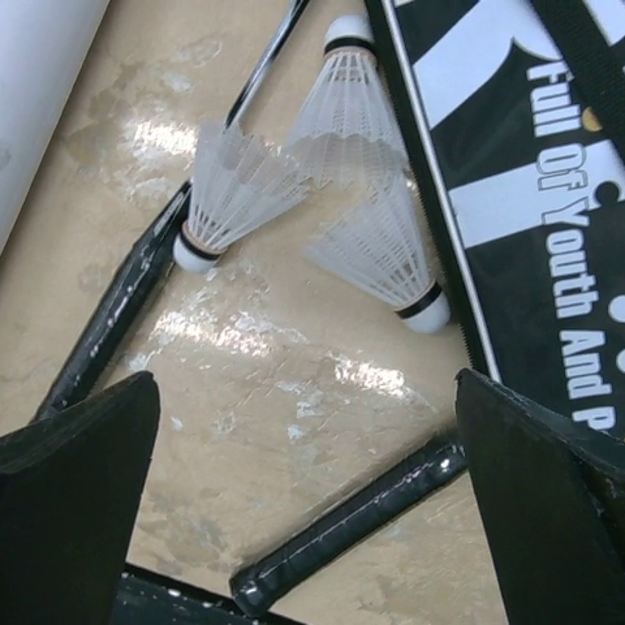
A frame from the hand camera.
State whether the black racket handle @ (435, 465) appears to the left or right of the gripper in the photo.
[A] left
[B] right
[B] right
Relative to where the long white tube @ (4, 59) is in the frame, is the black racket handle @ (435, 465) up or down?
[A] up
[B] down
[B] down
Which way should the gripper move sideways to line up with the long white tube @ (4, 59), left or right?
[A] right
[B] left
[B] left
